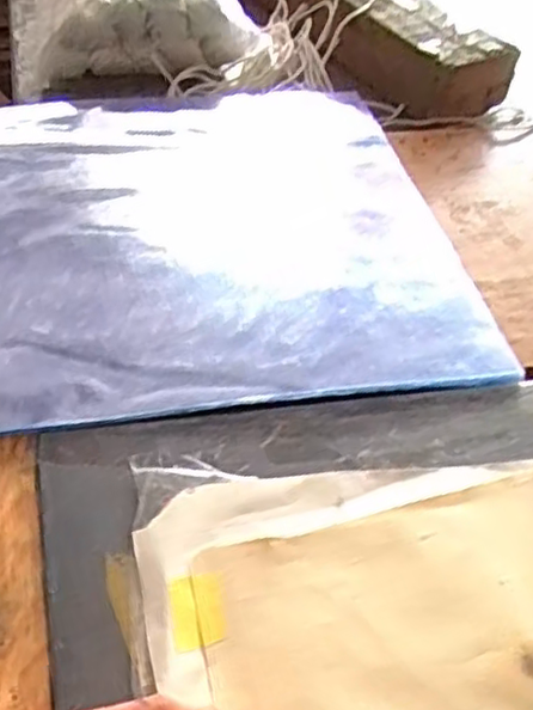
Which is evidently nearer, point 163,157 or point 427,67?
point 163,157

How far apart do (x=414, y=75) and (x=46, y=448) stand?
416 millimetres

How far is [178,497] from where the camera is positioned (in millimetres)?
356

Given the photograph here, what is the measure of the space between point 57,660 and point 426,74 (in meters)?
0.491

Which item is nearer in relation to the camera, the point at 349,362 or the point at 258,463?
the point at 258,463

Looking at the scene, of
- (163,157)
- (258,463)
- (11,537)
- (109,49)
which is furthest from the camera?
(109,49)

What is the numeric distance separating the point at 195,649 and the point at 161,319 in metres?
0.176

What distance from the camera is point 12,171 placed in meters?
0.513

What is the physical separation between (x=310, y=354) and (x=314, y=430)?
0.146ft

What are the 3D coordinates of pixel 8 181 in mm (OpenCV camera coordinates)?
(-165, -111, 503)

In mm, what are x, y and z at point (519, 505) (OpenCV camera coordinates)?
(114, 69, 383)

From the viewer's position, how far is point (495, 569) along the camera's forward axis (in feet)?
1.169

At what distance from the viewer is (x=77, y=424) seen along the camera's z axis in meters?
0.378

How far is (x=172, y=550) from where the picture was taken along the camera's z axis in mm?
338

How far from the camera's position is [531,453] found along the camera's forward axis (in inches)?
15.97

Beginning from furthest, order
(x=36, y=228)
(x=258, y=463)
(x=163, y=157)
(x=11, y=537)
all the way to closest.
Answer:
(x=163, y=157)
(x=36, y=228)
(x=258, y=463)
(x=11, y=537)

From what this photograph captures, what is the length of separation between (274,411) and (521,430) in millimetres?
123

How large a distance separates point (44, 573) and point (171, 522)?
0.188 feet

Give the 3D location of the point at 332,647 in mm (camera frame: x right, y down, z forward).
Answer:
(25, 115, 320)

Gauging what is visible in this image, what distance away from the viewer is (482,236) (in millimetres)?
527

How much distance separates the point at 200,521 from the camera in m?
0.348

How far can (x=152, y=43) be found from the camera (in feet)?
2.009

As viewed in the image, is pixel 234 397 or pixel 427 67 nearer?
pixel 234 397
